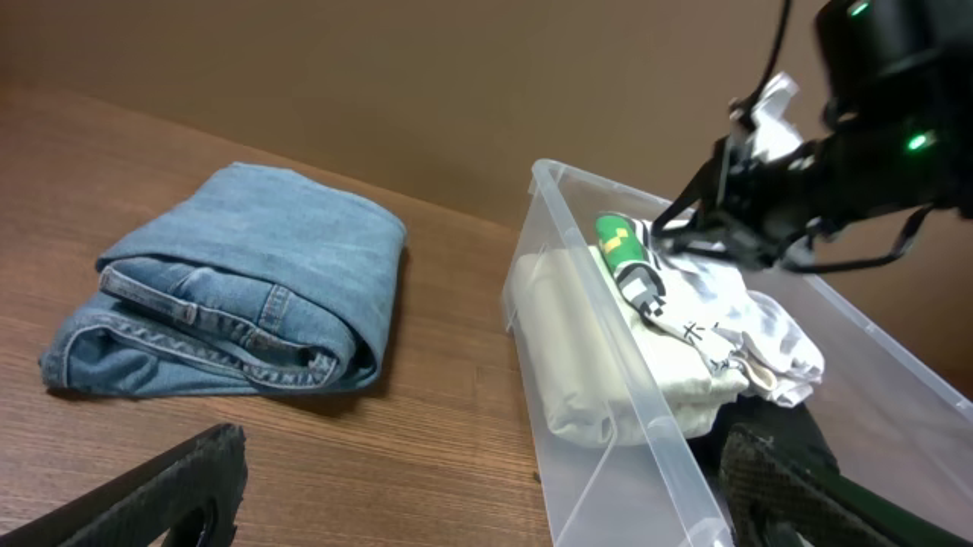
- Is the container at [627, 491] less than 7 cm from the gripper's fingertips?
- No.
- Is the denim less than 10 cm from the gripper's fingertips?
- No.
